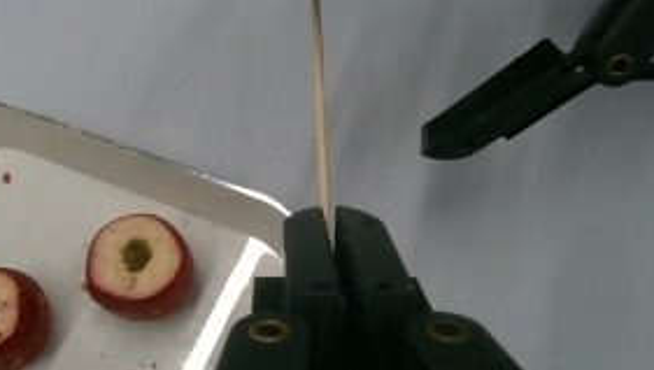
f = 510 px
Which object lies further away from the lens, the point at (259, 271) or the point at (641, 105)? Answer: the point at (641, 105)
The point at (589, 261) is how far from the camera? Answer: 170 millimetres
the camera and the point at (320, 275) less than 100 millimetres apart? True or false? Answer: true
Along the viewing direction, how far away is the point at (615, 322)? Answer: 160 millimetres
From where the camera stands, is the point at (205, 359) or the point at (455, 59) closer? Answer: the point at (205, 359)
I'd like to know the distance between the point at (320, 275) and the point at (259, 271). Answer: 82 millimetres
